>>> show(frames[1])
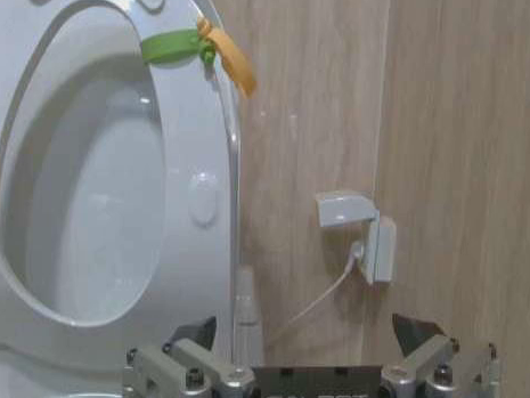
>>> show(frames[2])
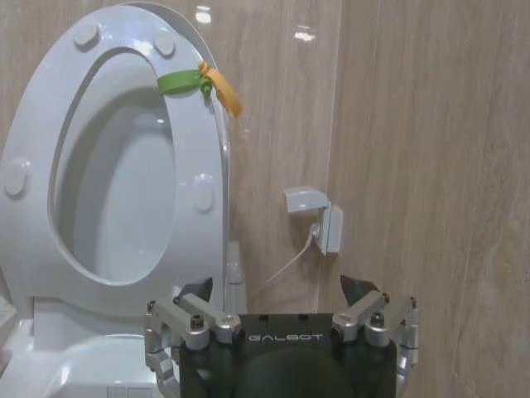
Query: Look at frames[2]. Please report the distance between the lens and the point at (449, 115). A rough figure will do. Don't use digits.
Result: thirty-eight centimetres
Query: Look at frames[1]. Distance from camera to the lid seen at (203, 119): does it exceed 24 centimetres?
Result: yes
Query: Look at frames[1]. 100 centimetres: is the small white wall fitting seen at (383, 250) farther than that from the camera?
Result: no
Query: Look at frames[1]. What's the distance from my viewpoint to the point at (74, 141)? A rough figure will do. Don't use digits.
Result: fifty-four centimetres
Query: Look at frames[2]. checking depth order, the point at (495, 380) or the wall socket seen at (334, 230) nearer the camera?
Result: the point at (495, 380)
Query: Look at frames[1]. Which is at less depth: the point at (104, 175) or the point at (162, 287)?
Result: the point at (162, 287)
